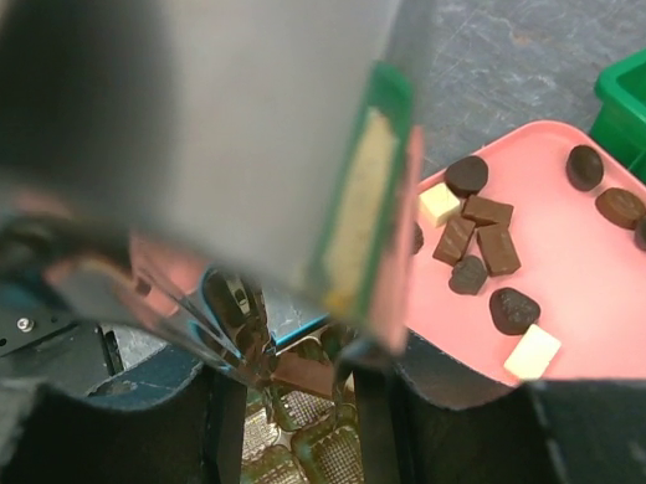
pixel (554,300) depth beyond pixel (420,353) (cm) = 25.0
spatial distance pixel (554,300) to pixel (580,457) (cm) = 34.4
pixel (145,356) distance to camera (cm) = 34.7
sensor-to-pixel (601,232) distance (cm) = 36.2
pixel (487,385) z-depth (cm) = 7.5
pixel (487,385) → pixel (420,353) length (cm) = 1.9
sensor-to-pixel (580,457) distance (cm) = 3.2
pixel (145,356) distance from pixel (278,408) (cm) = 10.7
